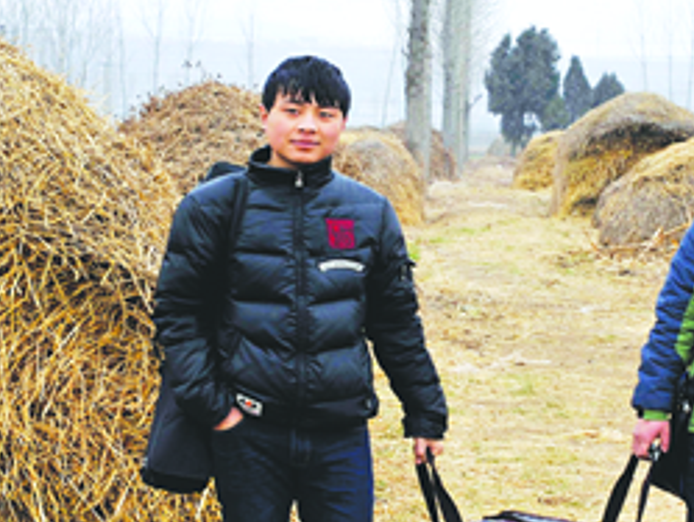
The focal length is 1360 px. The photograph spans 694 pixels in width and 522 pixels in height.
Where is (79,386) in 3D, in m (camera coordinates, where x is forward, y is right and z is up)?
(5.56, -1.07, -0.51)

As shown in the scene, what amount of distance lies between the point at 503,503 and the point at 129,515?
7.21ft

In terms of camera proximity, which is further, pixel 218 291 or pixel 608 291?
pixel 608 291

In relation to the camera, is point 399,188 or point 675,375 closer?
point 675,375

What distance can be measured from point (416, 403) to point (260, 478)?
491mm

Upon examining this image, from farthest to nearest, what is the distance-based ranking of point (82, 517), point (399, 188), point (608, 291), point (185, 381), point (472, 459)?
point (399, 188) → point (608, 291) → point (472, 459) → point (82, 517) → point (185, 381)

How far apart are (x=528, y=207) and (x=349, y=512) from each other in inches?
1031

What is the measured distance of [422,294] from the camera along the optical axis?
48.4 feet

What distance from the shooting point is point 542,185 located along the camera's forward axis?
35.0 m

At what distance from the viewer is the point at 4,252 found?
5.60 meters

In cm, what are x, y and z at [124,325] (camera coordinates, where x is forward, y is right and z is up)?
(576, -92, -27)

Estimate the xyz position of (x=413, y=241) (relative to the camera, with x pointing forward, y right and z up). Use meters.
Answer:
(20.86, 1.03, 0.30)

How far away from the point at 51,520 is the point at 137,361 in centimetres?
75

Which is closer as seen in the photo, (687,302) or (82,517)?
(687,302)

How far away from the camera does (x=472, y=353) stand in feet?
38.5

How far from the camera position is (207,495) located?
580 cm

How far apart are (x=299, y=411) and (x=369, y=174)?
726 inches

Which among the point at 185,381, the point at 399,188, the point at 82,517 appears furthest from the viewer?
the point at 399,188

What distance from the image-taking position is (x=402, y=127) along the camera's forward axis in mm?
41996

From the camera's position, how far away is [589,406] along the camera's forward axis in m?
9.60

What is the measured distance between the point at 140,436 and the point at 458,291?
1019 centimetres

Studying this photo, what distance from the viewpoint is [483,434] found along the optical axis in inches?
338

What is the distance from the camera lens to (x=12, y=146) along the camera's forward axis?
19.2ft
